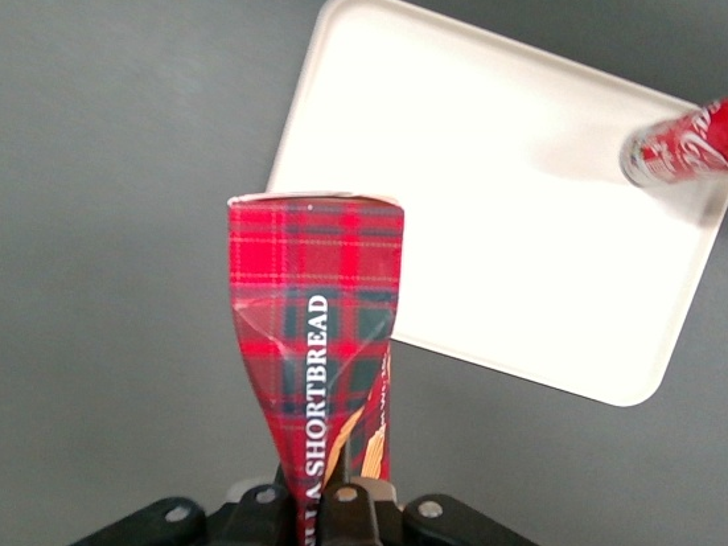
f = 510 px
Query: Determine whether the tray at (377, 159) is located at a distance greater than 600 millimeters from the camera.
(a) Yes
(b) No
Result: (b) No
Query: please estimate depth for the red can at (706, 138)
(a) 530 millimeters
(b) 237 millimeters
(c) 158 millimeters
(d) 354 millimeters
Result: (d) 354 millimeters
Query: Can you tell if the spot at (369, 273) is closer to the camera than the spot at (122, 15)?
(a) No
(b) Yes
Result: (b) Yes
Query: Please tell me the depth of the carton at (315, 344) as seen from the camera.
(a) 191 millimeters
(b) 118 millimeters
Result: (b) 118 millimeters
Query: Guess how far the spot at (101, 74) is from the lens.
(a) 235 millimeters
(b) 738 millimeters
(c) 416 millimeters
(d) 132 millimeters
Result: (c) 416 millimeters
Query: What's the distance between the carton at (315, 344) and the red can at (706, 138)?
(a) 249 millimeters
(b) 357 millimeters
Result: (b) 357 millimeters
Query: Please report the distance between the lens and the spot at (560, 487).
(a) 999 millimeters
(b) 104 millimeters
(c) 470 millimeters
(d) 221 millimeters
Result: (c) 470 millimeters
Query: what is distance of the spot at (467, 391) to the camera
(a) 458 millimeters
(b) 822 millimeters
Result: (a) 458 millimeters
